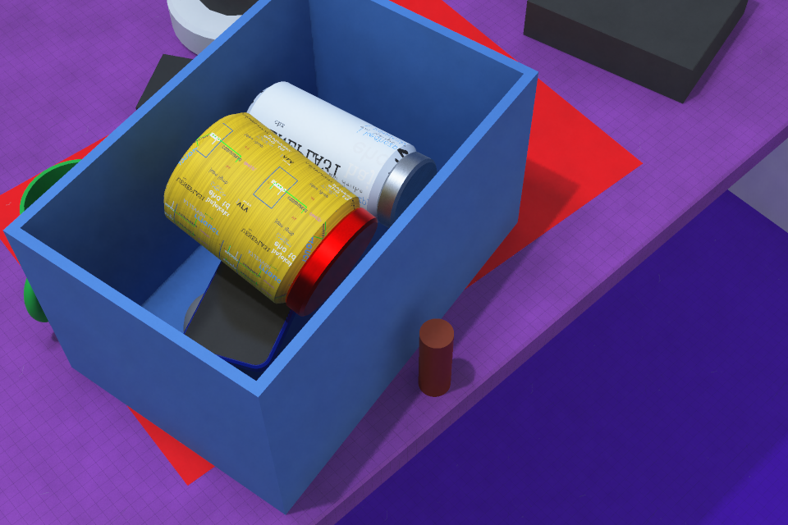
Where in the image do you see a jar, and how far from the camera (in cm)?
(347, 149), 76.0 cm

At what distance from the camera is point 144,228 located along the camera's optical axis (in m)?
0.796

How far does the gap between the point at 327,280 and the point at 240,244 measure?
0.060 m

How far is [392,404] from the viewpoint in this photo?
79.8 centimetres

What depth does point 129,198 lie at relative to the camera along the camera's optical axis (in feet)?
2.497

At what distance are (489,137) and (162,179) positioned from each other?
234mm

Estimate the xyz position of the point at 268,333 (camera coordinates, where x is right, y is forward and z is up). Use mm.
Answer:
(-84, 746, -48)

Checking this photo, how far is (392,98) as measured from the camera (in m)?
0.858

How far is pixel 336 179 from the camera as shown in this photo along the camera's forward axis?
764 millimetres

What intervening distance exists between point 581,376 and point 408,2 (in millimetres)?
952

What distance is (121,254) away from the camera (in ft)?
2.580

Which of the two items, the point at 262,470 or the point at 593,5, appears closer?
the point at 262,470

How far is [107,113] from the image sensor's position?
0.959m

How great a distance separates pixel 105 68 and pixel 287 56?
0.227m

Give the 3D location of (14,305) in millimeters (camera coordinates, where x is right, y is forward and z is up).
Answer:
(-290, 848, -33)

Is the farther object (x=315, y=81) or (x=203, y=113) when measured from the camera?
(x=315, y=81)

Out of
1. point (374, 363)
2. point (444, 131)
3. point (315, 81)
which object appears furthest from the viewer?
point (315, 81)

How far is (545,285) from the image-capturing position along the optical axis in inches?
33.66
